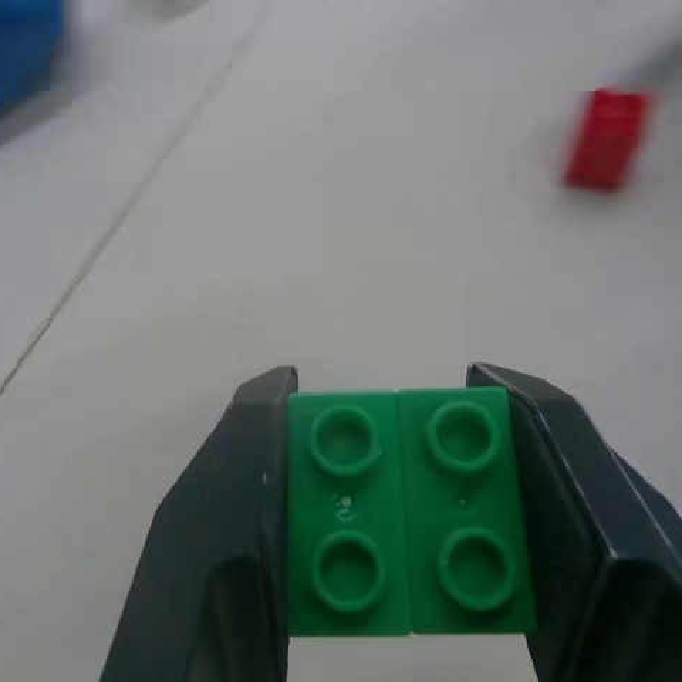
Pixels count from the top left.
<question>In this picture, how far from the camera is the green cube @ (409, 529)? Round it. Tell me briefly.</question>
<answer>Estimated at 3 inches.</answer>
